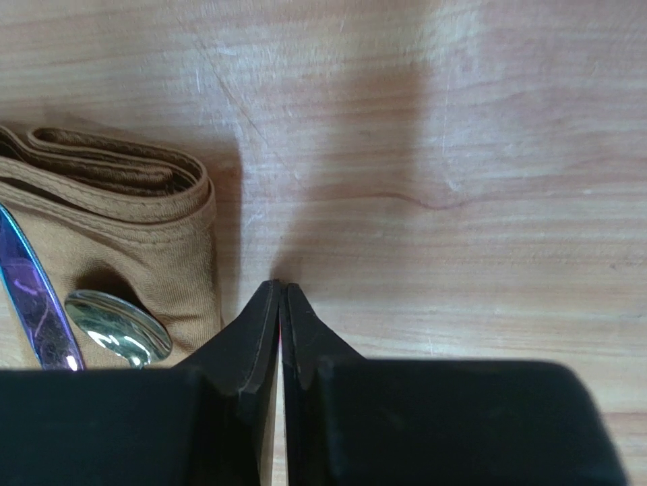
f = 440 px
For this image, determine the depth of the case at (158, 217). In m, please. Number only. 0.121
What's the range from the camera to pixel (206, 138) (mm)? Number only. 126
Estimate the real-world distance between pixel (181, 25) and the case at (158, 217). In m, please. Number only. 0.052
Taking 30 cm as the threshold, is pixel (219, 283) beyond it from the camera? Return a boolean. false
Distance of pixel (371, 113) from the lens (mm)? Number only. 118
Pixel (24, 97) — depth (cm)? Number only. 12.5
